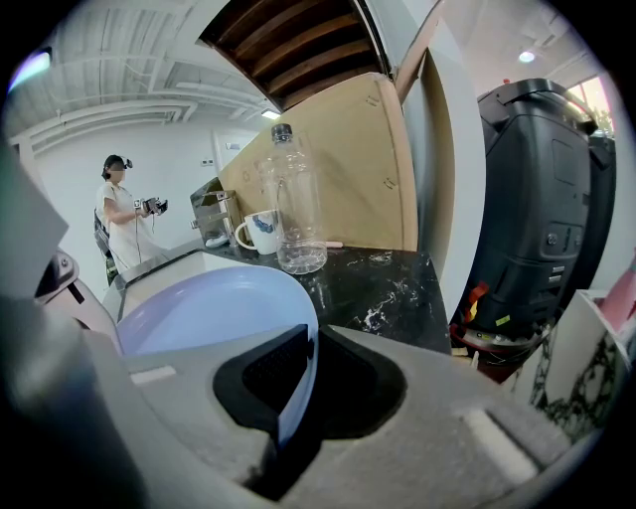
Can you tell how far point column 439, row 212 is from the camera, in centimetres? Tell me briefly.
Around 45.6 cm.
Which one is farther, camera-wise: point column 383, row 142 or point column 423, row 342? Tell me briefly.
I think point column 383, row 142.
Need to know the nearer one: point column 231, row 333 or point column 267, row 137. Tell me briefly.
Point column 231, row 333.
